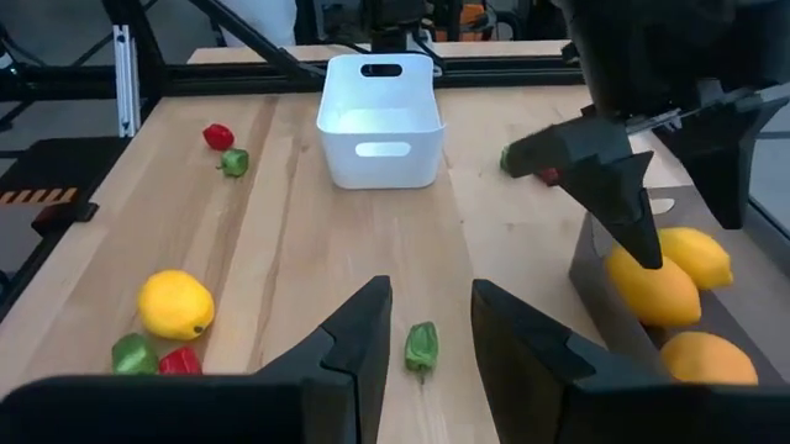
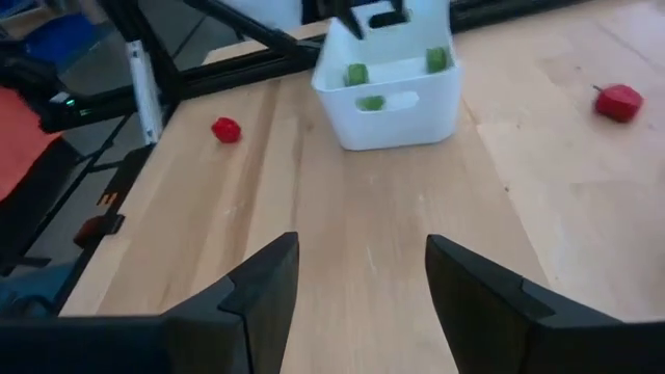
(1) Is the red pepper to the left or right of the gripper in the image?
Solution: right
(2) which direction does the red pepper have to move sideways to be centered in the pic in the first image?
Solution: right
